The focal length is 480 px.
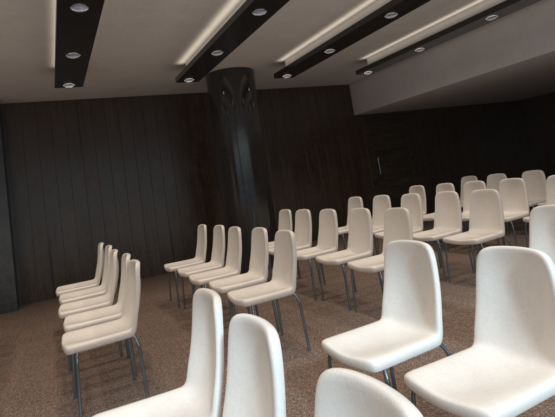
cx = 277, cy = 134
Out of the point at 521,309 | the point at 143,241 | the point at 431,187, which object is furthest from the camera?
the point at 431,187

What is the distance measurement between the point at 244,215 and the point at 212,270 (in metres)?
2.19

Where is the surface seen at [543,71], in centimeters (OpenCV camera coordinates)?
(455, -107, 811)

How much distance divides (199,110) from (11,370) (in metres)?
5.45

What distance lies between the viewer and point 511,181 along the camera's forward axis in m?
6.11

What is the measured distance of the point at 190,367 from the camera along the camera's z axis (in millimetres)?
2124

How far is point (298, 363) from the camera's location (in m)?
3.41

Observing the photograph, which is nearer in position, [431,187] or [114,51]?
[114,51]

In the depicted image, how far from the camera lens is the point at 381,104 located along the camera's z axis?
9.57 meters

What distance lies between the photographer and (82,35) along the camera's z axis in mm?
4450

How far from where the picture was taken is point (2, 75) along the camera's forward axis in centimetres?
611

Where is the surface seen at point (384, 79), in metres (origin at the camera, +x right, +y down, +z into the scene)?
(2.12, -1.11, 9.42)

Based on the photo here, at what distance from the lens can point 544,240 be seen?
3133 mm

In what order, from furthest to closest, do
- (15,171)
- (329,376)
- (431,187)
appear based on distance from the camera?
(431,187) → (15,171) → (329,376)

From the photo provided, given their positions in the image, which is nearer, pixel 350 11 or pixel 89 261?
pixel 350 11

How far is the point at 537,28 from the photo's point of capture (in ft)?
21.2

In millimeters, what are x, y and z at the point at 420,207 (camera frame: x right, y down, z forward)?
(1762, 888, 5861)

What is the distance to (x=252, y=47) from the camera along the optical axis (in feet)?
21.4

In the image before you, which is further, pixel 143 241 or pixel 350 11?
pixel 143 241

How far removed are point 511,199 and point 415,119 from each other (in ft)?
17.1

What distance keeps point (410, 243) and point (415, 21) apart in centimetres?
460

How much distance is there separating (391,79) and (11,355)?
740 cm

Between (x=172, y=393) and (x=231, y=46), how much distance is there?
161 inches
